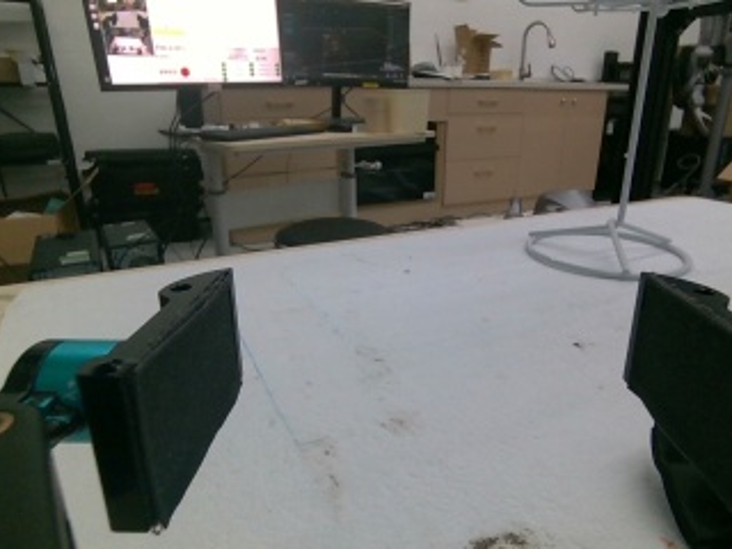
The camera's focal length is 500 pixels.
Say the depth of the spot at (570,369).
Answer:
256mm
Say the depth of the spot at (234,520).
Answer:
169mm
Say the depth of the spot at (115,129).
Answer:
2706mm
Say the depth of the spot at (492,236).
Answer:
490mm
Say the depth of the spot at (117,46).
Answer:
1427mm
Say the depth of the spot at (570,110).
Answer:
3093mm
